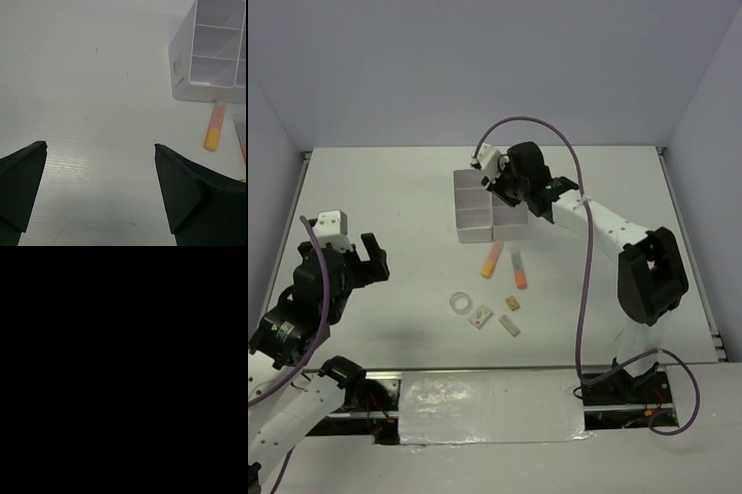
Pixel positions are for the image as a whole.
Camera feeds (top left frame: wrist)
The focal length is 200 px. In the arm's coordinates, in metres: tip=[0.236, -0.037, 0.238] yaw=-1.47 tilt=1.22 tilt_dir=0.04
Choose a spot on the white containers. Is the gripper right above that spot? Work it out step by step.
White containers: pixel (182, 67)
Where the gripper would land: (84, 174)
Gap right in the picture ≈ 0.178 m
Gap up in the picture ≈ 0.202 m
Picture right, in the arm's axes = (cos(yaw), sin(yaw)) = (cos(-1.47), sin(-1.47)) = (0.101, -0.995)
Picture up, in the arm's axes = (-sin(yaw), cos(yaw)) = (0.995, 0.101)
Move = gap right * picture right + gap up * picture up = 0.178 * (0.101, -0.995) + 0.202 * (0.995, 0.101) = (0.219, -0.157) m
Goal = tip + move = (0.236, -0.037) + (0.219, -0.157) = (0.455, -0.194) m
Distance to move = sqrt(0.219^2 + (-0.157)^2) = 0.269 m
Lined up (within 0.02 m)? 0.269 >= 0.02, so no
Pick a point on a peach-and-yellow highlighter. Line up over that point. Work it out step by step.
Peach-and-yellow highlighter: pixel (214, 128)
Where the gripper would land: (84, 174)
Gap right in the picture ≈ 0.261 m
Gap up in the picture ≈ 0.094 m
Picture right, in the arm's axes = (cos(yaw), sin(yaw)) = (cos(-1.47), sin(-1.47)) = (0.101, -0.995)
Picture up, in the arm's axes = (-sin(yaw), cos(yaw)) = (0.995, 0.101)
Move = gap right * picture right + gap up * picture up = 0.261 * (0.101, -0.995) + 0.094 * (0.995, 0.101) = (0.120, -0.250) m
Goal = tip + move = (0.236, -0.037) + (0.120, -0.250) = (0.356, -0.287) m
Distance to move = sqrt(0.120^2 + (-0.250)^2) = 0.277 m
Lined up before moving (within 0.02 m)? 0.277 >= 0.02, so no
